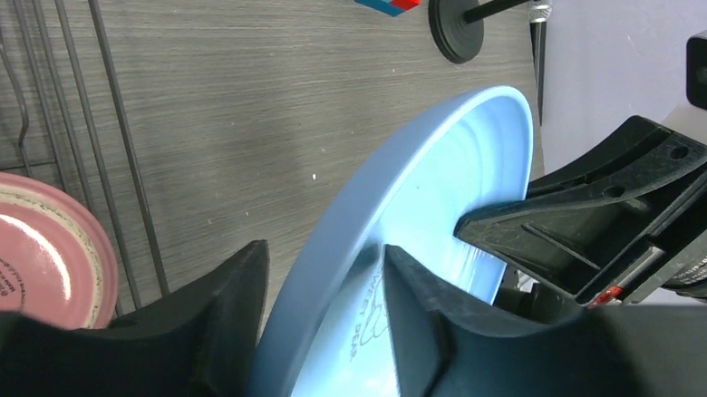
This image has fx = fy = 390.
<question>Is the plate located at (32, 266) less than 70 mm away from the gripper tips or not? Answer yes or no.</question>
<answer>no</answer>
